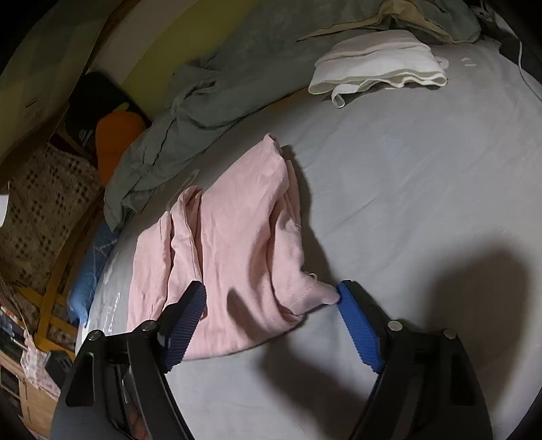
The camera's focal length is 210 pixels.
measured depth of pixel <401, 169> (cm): 12.1
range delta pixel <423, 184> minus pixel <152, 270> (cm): -12.6
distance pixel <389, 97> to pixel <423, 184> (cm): 13.4
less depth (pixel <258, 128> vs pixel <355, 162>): pixel <355, 162>
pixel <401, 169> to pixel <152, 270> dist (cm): 28.3
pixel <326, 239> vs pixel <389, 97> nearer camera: pixel <326, 239>
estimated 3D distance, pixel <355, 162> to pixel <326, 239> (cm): 7.1
